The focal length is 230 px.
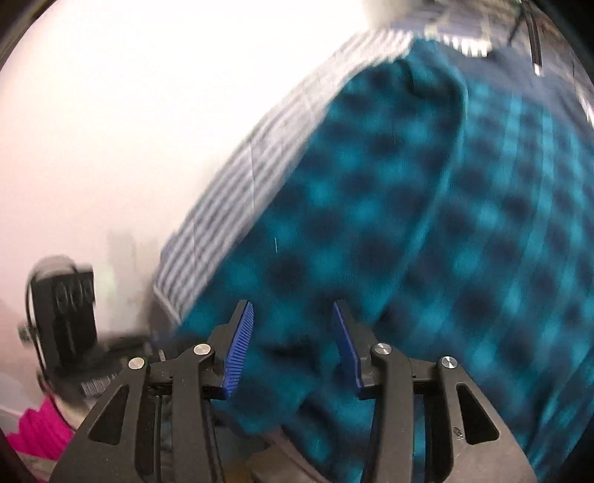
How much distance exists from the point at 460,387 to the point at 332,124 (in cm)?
30.1

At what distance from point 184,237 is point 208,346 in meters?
0.31

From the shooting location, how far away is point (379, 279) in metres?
0.17

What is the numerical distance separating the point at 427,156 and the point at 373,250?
114mm

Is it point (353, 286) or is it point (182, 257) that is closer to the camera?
point (353, 286)

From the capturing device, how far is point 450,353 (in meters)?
0.13

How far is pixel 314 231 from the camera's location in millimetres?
226

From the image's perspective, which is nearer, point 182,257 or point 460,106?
point 460,106

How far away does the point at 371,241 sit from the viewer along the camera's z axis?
0.19m

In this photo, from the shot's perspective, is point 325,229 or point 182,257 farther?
point 182,257

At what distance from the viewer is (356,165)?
0.746 ft

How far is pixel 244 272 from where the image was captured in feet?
0.83

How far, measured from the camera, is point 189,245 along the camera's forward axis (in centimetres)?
33.5

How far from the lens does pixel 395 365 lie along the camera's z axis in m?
0.07

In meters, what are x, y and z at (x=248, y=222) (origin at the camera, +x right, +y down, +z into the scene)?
(-0.057, -0.040, 0.293)

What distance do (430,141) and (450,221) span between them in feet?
0.30

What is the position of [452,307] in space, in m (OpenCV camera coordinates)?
(0.123, 0.041, 0.143)

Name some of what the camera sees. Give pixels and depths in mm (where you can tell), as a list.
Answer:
- fleece garment (408,230): 174 mm
- striped quilt (238,208)
